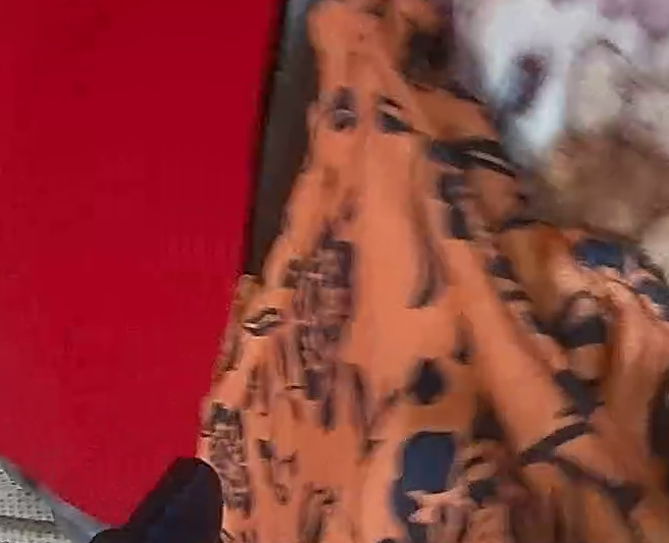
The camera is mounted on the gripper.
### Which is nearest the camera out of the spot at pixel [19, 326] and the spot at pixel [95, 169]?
the spot at pixel [95, 169]

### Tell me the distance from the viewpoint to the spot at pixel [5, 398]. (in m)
0.891 m

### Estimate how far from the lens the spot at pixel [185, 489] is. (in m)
0.105 m

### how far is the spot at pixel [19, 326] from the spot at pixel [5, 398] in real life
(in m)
0.223 m

